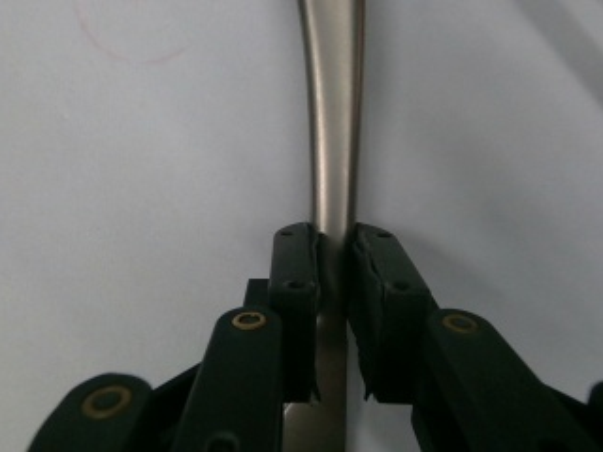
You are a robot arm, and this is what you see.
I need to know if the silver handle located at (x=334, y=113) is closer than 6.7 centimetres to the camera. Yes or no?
no
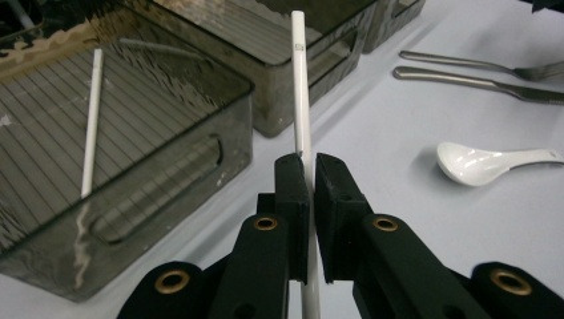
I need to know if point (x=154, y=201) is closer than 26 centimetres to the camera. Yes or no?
yes
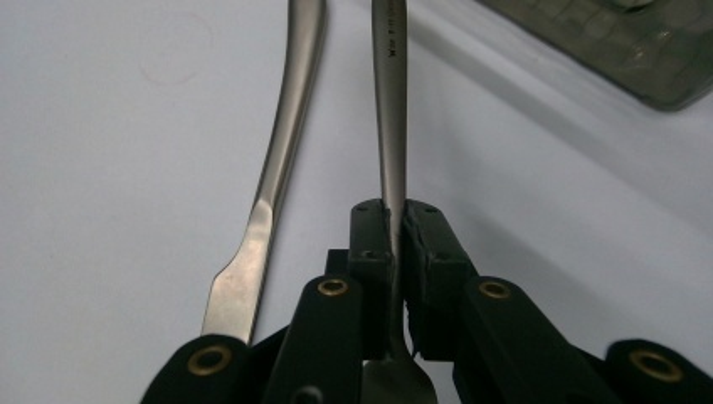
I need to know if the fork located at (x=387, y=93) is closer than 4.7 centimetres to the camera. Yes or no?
no
